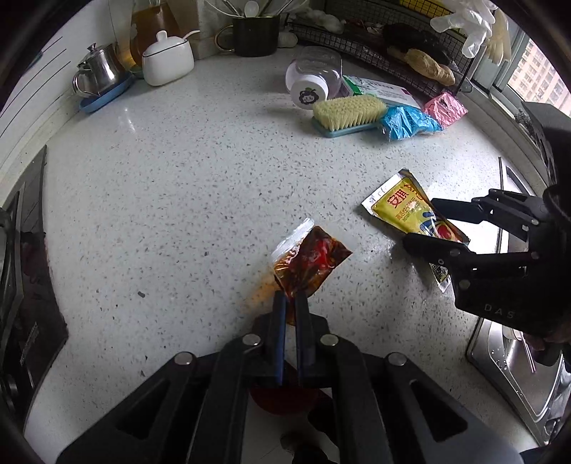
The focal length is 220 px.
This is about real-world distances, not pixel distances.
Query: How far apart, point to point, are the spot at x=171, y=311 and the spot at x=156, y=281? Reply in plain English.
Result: I'd say 24 mm.
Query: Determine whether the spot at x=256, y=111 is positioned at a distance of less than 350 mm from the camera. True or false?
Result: True
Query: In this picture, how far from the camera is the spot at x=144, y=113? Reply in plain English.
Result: Its depth is about 209 mm.
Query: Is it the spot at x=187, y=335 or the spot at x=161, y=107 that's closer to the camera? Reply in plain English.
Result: The spot at x=187, y=335, it seems.
